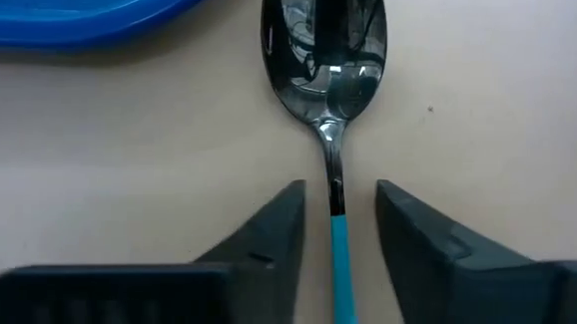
how far r the fingers from the spoon located at (x=323, y=46)
A: 11 centimeters
B: 2 centimeters
C: 5 centimeters
D: 1 centimeter
C
